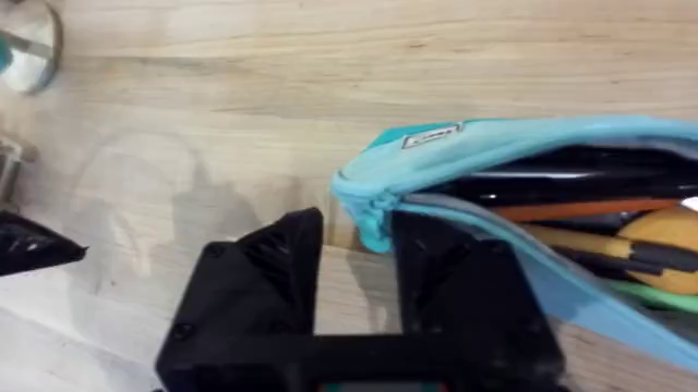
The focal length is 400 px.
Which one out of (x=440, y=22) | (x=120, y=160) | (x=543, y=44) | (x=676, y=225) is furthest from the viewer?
(x=120, y=160)

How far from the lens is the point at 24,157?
16.37 inches

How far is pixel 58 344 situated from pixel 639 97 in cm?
52.7

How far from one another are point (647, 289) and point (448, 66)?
0.552 ft

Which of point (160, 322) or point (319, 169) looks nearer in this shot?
point (319, 169)

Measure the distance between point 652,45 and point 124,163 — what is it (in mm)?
414

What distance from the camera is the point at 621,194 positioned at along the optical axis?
7.29 inches

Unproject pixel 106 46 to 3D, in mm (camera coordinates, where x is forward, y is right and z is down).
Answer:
(392, -243, -142)

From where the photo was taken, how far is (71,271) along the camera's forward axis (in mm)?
394

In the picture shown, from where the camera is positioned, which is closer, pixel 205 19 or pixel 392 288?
pixel 392 288

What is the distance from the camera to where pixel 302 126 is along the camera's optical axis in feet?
0.997

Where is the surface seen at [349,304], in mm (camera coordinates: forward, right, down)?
(282, -3, 81)

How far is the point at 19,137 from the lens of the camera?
17.19 inches

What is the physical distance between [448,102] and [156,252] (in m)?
0.278

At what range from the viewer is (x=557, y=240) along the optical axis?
20.1 cm

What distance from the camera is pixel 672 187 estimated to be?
0.178 metres

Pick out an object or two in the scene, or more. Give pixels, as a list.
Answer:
- bag [524, 152]

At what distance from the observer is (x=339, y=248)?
0.940 ft
